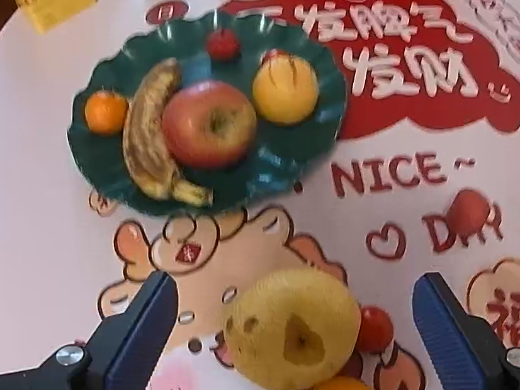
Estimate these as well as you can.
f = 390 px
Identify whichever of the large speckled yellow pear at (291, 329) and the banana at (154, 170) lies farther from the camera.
the banana
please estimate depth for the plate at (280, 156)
29.7cm
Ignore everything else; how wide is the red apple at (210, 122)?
6.5cm
